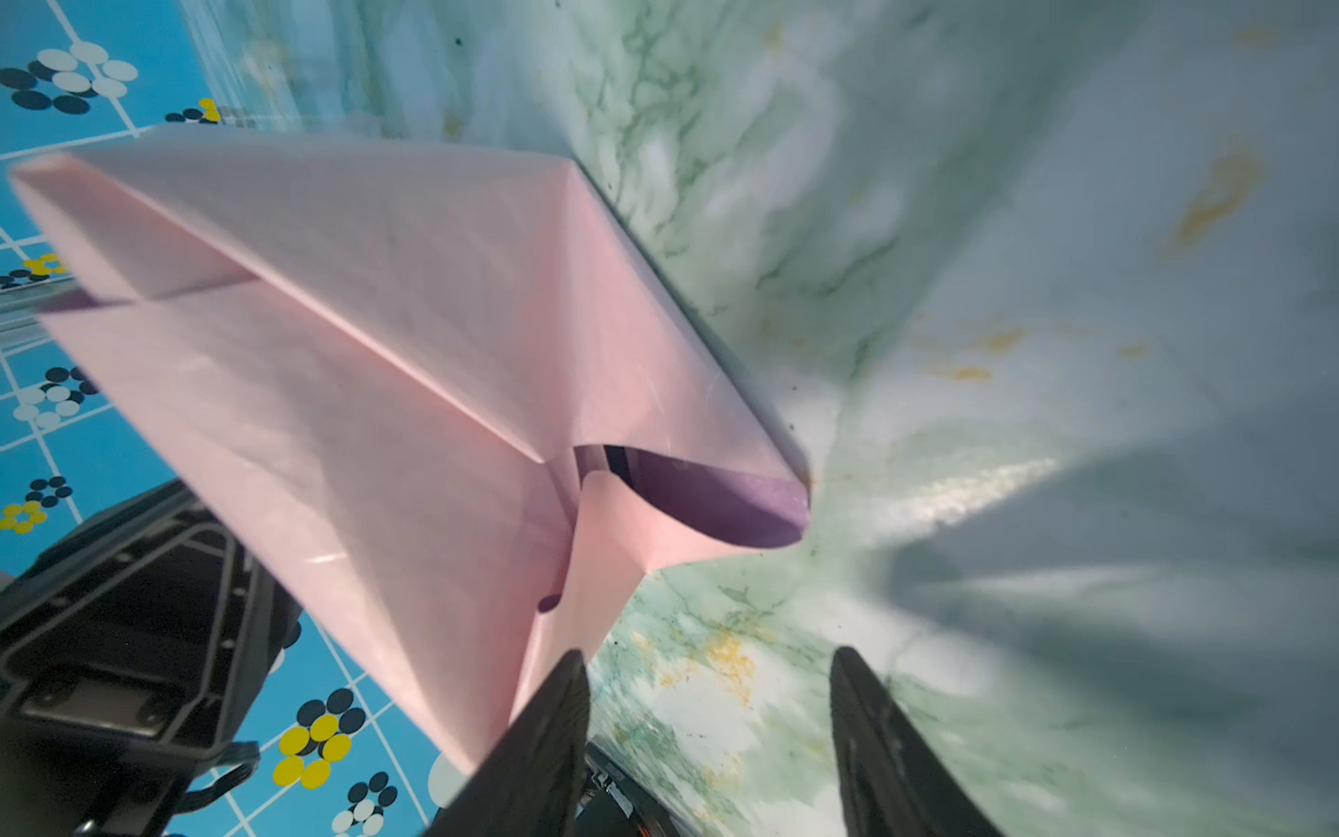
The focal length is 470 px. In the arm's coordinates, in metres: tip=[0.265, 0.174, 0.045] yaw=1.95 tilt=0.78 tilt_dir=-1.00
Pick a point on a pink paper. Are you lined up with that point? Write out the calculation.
Pink paper: pixel (379, 329)
Where the gripper would land, going straight down: (800, 564)
Offset right in the picture: about -0.063 m
Offset up in the picture: about 0.057 m
Picture right, in the arm's axes = (cos(yaw), sin(yaw)) = (cos(1.95), sin(1.95)) = (-0.370, 0.929)
Picture up, in the arm's axes = (-sin(yaw), cos(yaw)) = (-0.929, -0.370)
Move = offset right * picture right + offset up * picture up = -0.063 * (-0.370, 0.929) + 0.057 * (-0.929, -0.370) = (-0.030, -0.080) m
Goal = tip + move = (0.265, 0.174) + (-0.030, -0.080) = (0.235, 0.094) m
Distance to move = sqrt((-0.030)^2 + (-0.080)^2) = 0.085 m
Lined up (within 0.02 m)? 0.085 >= 0.02, so no
